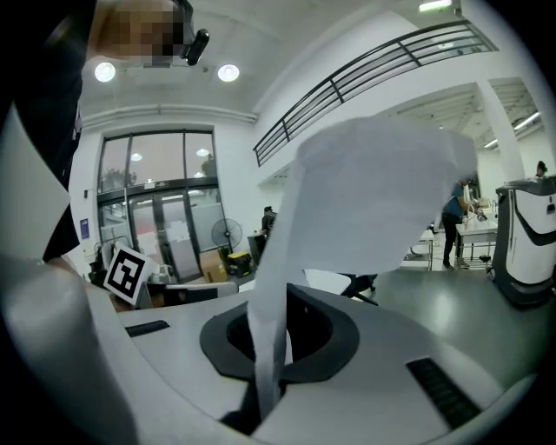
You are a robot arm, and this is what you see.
Question: How far is the surface at column 239, row 169 from where the picture was taken? Use a full sentence.
Answer: The distance from the camera to the surface at column 239, row 169 is 3.85 m.

Question: Determine whether the surface at column 180, row 239 is located at a distance greater than 5.9 m from the camera. (yes/no)
Answer: no

Question: how far between the surface at column 217, row 260 and the surface at column 336, row 107
Use a full sentence.
Answer: From the surface at column 217, row 260 to the surface at column 336, row 107 it is 4.08 m.

Question: Estimate depth: the surface at column 172, row 149. Use a full sentence.
Answer: The estimated depth of the surface at column 172, row 149 from the camera is 2.87 m.

Question: From the camera, how far is the surface at column 274, row 150? Use a full sentence.
Answer: The z-distance from the camera to the surface at column 274, row 150 is 3.51 m.

Question: The surface at column 274, row 150 is how far from the surface at column 239, row 169? Use a full sentence.
Answer: The distance of the surface at column 239, row 169 from the surface at column 274, row 150 is about 1.23 m.

Question: I'm trying to figure out if the surface at column 243, row 138 or the surface at column 336, row 107 is closer to the camera. Which? Use a full sentence.
Answer: Of the surface at column 243, row 138 and the surface at column 336, row 107, the camera is closer to the surface at column 336, row 107.

